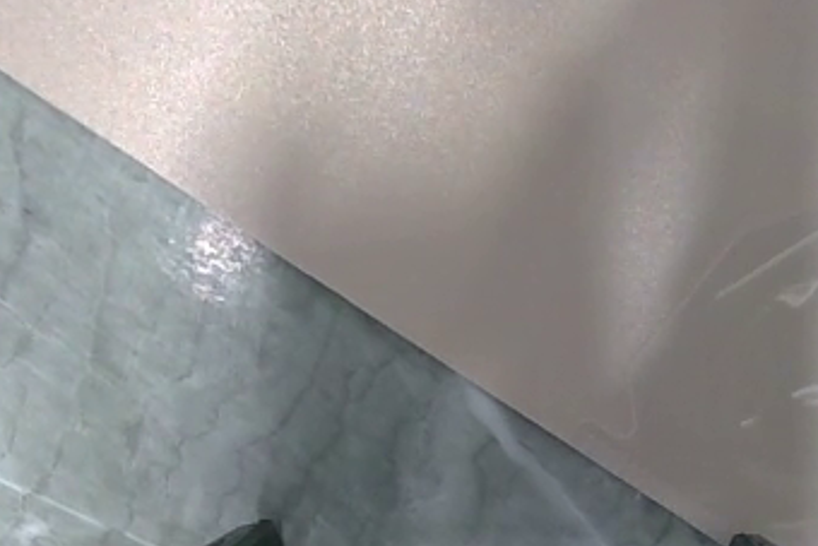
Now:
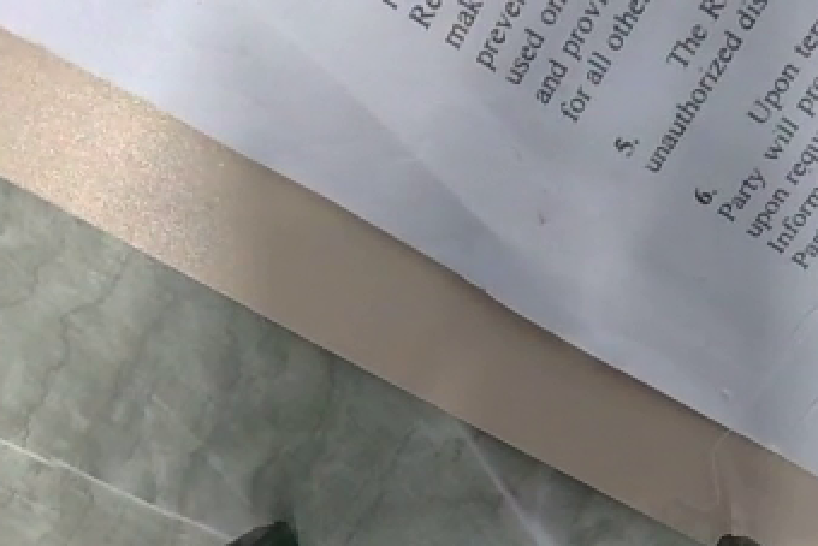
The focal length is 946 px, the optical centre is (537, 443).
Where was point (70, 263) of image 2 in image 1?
[249, 401]
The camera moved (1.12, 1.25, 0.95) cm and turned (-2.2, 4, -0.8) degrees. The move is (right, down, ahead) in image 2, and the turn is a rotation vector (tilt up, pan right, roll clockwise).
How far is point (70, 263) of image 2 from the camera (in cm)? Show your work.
Match in image 1: (249, 401)
Lens distortion: small
Corrected for the turn = (249, 401) rotated by (2.2, -4, 0.8) degrees = (175, 358)
Shift in x = 175 - 70 = 105 px
Pixels from centre = 175 - 537 = -362 px
Depth = (focal length * move right - pixels from centre * move ahead) / shift = (946 * 1.12 - (-362) * 0.95) / 105 = (1059.52 - (-343.9)) / 105 = 1403.42 / 105 = 13.4 cm
